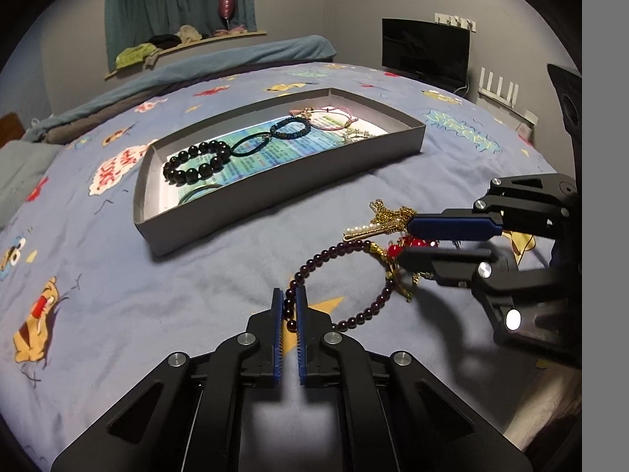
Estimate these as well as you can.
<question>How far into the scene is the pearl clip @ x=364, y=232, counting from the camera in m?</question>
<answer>Depth: 0.146 metres.</answer>
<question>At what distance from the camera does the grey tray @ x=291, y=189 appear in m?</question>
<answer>The depth is 0.171 metres.</answer>
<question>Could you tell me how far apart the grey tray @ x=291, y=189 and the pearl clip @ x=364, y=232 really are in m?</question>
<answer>Around 0.065 metres.</answer>
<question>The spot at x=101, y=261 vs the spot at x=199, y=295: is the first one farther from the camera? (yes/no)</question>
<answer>Yes.</answer>
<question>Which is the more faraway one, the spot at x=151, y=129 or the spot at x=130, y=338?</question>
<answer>The spot at x=151, y=129 is the farther one.</answer>
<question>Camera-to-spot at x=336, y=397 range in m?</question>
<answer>The spot at x=336, y=397 sits about 0.086 metres away.</answer>
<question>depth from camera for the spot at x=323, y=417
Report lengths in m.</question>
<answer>Depth: 0.080 metres.</answer>
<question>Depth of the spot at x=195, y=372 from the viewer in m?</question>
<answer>0.064 metres or so.</answer>
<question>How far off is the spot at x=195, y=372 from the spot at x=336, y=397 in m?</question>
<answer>They're about 0.066 metres apart.</answer>
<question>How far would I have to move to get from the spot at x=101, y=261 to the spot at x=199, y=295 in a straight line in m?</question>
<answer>Just about 0.123 metres.</answer>
